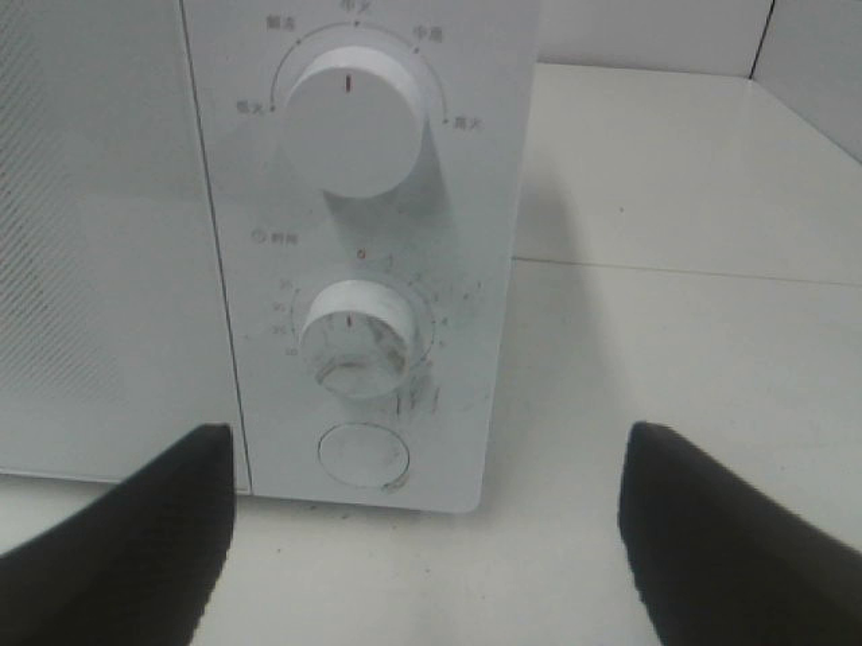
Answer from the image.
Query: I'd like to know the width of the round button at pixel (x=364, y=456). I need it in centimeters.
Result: 3 centimeters.
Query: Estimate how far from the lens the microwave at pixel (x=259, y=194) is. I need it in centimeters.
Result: 20 centimeters.
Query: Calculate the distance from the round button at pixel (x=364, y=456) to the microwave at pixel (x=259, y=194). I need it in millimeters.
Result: 113 millimeters.
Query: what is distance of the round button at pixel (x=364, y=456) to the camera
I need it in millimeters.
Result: 261 millimeters.
